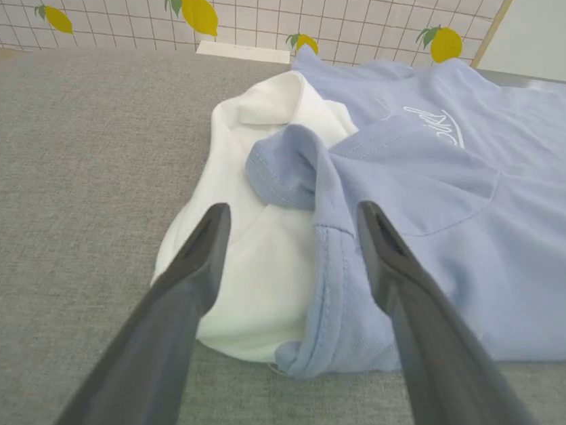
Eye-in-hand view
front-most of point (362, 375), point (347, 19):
point (362, 375)
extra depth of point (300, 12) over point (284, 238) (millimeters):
549
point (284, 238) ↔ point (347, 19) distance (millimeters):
737
